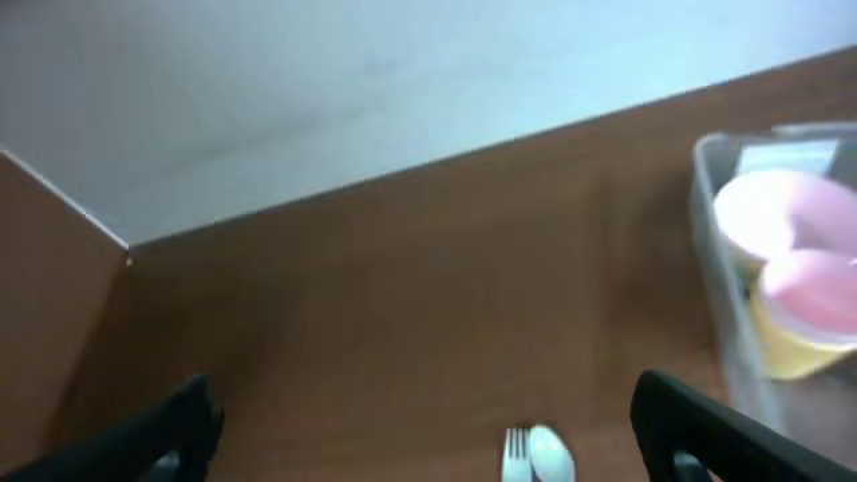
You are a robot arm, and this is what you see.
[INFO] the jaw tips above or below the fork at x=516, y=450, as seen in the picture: above
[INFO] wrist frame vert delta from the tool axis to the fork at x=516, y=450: down by 27.4 cm
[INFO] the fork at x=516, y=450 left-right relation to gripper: right
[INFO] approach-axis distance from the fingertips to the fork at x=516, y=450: 20.2 cm
